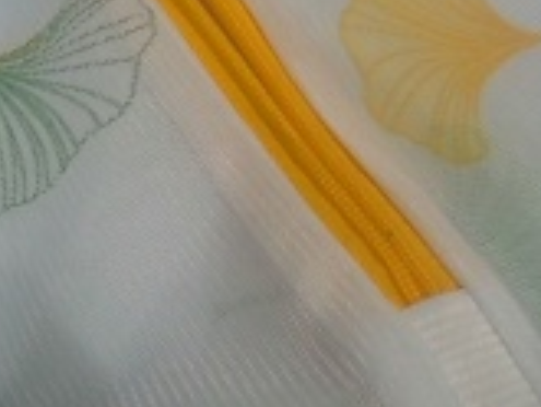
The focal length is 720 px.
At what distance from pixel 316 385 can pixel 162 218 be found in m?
0.04

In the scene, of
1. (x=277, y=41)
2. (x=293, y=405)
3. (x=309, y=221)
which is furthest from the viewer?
(x=277, y=41)

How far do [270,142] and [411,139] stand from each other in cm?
2.3

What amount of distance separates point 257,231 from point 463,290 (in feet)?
0.10

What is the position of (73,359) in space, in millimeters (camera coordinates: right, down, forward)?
(-26, 20, 91)

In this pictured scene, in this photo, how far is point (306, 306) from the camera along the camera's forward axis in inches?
3.47

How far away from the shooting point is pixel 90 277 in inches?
4.06

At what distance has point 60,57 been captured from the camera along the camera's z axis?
0.410 ft

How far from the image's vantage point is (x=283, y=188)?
0.11m

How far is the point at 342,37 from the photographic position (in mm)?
128

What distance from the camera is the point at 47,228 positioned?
10.9 centimetres

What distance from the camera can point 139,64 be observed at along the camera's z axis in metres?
0.12

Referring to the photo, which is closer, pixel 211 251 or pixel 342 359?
pixel 342 359

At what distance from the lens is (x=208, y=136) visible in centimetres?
11.5

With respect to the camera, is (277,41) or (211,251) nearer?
(211,251)

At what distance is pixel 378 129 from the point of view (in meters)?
0.12

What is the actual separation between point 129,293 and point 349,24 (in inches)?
2.45

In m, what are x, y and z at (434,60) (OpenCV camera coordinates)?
(0.028, -0.024, 0.126)

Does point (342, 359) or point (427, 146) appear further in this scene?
point (427, 146)

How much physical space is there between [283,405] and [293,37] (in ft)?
0.23

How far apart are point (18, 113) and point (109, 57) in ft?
0.06

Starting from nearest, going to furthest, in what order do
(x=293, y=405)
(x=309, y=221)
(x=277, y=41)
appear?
(x=293, y=405) < (x=309, y=221) < (x=277, y=41)

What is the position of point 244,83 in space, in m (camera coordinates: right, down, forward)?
(-0.004, -0.019, 0.119)
